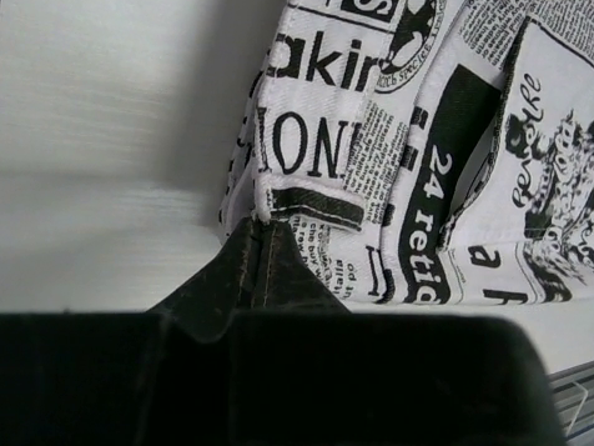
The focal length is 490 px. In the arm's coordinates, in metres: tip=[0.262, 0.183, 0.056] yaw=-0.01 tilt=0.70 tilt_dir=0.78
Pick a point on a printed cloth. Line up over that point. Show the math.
Printed cloth: at (467, 130)
Going straight down, the gripper lands at: (234, 203)
Offset right in the picture ≈ 0.112 m
Offset up in the picture ≈ 0.008 m
Picture right, in the arm's axes = (cos(yaw), sin(yaw)) = (cos(-0.01), sin(-0.01)) = (1.000, -0.010)
Picture up, in the arm's axes = (-sin(yaw), cos(yaw)) = (0.010, 1.000)
Move = offset right × picture right + offset up × picture up = 0.112 × (1.000, -0.010) + 0.008 × (0.010, 1.000) = (0.112, 0.007) m
Target = tip + move = (0.262, 0.183) + (0.112, 0.007) = (0.374, 0.190) m
Length of the move = √(0.112² + 0.007²) = 0.112 m
Lined up already (within 0.02 m)? 0.112 ≥ 0.02, so no
